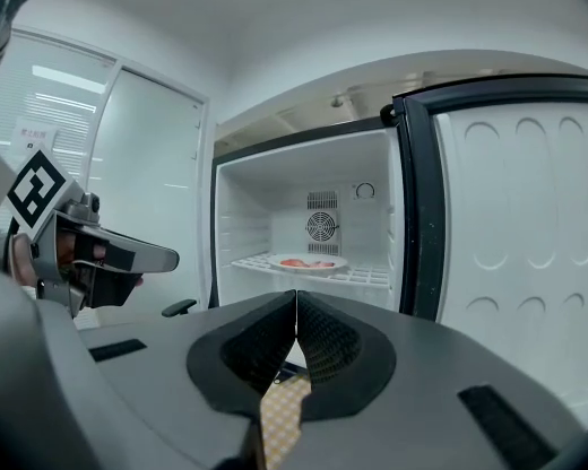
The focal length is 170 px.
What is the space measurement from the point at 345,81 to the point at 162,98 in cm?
158.6

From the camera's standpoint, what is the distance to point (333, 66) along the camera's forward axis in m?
0.888

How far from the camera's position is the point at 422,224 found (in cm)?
14.9

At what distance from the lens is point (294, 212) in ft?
1.679

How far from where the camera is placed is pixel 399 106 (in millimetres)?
144

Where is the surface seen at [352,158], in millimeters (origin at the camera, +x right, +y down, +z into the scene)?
(110, -142, 289)

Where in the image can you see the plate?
(311, 262)

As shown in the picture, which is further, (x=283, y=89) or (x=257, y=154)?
(x=283, y=89)

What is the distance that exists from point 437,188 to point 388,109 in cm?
12.7

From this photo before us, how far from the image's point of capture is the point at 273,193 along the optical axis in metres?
0.540

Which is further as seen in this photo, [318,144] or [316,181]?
[316,181]

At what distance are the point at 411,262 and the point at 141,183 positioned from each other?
5.348 ft

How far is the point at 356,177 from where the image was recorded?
40.9cm

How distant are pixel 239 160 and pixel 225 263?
24.3 cm

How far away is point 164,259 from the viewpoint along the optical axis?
0.145 meters

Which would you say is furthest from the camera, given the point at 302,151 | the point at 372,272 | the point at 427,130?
the point at 372,272

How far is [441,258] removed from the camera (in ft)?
0.458

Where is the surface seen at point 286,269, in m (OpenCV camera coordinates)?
(-0.015, 0.072, 0.357)
